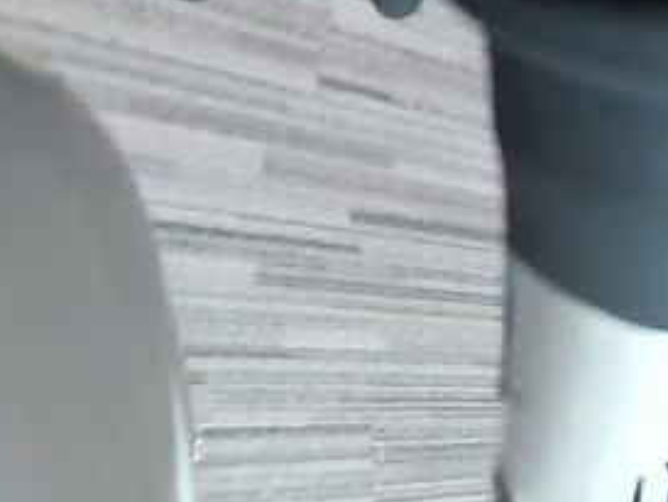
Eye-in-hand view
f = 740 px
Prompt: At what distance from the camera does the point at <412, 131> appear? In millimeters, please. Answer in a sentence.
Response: Relative to the camera, the point at <412, 131> sits at a depth of 666 millimeters.

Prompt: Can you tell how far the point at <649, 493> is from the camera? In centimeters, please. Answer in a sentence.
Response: The point at <649, 493> sits 7 centimeters from the camera.

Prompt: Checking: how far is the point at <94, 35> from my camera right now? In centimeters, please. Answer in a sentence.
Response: In camera coordinates, the point at <94, 35> has a depth of 53 centimeters.

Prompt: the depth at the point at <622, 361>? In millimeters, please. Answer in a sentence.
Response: From the viewpoint of this photo, the point at <622, 361> is 64 millimeters away.

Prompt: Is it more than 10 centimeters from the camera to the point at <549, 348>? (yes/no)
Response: No

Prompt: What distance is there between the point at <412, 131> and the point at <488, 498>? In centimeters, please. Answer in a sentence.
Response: From the point at <412, 131> to the point at <488, 498> it is 33 centimeters.

